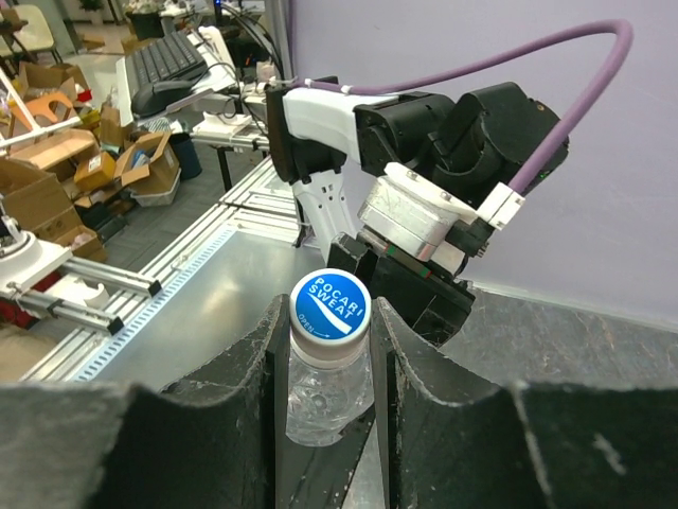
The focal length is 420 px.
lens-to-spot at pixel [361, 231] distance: 253 mm
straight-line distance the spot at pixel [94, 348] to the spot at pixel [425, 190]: 760 mm
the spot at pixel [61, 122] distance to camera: 2413 mm
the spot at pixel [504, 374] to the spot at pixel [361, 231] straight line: 512 mm
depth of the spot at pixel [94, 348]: 749 mm
